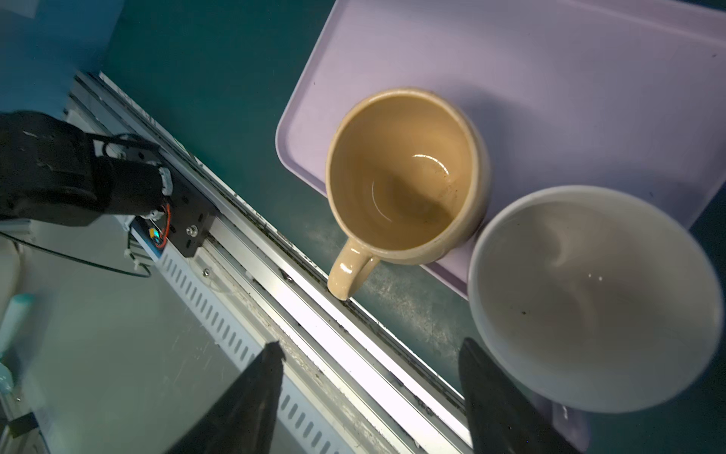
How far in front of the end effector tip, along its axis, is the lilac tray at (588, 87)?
0.137 meters
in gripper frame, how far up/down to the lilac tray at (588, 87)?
0.079 meters up
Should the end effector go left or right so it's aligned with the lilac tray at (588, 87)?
Right
